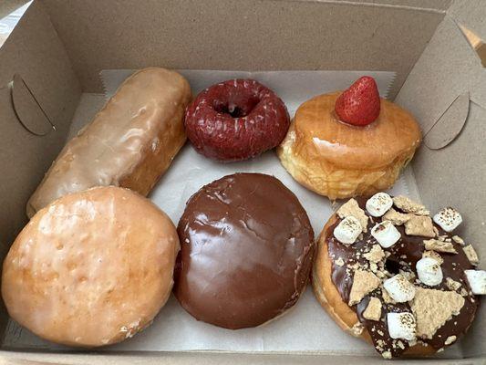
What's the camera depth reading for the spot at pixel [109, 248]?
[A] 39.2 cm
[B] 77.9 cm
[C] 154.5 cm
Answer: [A] 39.2 cm
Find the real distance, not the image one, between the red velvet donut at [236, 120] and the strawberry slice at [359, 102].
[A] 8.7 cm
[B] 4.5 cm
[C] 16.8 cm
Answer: [A] 8.7 cm
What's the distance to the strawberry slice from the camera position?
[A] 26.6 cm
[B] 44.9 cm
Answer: [B] 44.9 cm
